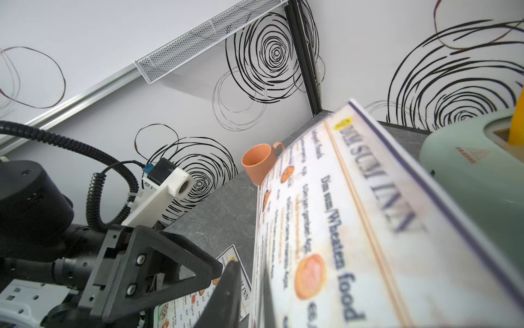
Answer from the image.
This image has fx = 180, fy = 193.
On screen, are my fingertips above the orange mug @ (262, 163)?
no
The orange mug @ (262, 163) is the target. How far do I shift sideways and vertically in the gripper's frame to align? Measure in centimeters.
1.1 to the right; 11.8 down
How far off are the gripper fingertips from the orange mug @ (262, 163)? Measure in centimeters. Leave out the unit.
37.2
